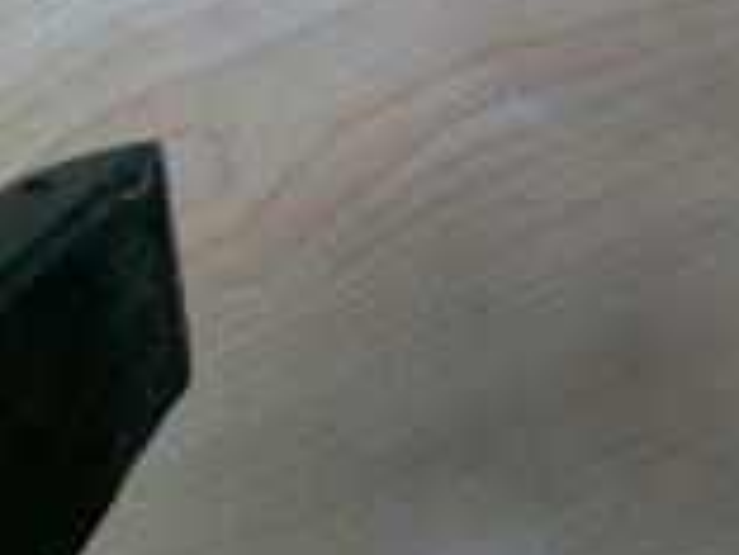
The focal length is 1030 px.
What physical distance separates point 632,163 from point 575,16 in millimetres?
19

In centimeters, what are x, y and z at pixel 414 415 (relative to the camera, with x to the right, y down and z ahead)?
(0.7, 1.8, 13.8)

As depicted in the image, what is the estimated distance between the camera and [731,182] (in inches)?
4.68

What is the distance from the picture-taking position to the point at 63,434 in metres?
0.081

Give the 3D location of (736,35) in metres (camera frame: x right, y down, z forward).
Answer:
(0.043, -0.028, 0.114)

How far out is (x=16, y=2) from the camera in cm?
13.8

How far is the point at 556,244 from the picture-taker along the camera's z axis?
0.416 ft

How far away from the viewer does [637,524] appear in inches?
5.25

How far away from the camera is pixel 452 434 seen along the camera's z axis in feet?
0.450

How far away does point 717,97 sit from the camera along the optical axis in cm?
11.7

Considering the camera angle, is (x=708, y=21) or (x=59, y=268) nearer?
(x=59, y=268)

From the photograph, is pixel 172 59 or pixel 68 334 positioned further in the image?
pixel 172 59

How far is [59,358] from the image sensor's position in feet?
0.259

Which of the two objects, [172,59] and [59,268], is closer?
[59,268]

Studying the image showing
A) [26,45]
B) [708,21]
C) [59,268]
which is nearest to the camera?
[59,268]

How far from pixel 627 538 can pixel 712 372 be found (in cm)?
2.5

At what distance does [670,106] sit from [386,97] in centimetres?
3.5

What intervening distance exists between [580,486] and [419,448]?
0.022m

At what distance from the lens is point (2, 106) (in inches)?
5.61

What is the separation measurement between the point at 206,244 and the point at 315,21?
0.032 meters

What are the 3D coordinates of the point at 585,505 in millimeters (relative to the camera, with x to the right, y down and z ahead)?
(28, 30, 135)

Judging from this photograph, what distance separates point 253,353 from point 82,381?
2.35 inches

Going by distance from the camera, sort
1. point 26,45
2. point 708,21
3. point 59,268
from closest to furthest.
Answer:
point 59,268 < point 708,21 < point 26,45
